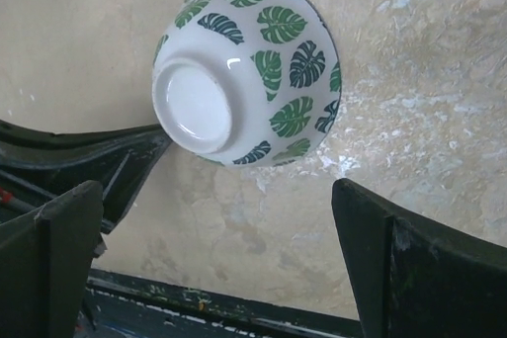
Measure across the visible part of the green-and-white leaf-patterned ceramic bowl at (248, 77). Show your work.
Physical size ~ 10.0 cm
Opposite edges: (153, 68), (339, 68)
Size in the image = 339 - 153 = 186 px
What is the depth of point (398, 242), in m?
0.094
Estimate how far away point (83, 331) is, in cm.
62.0
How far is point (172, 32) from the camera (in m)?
0.206
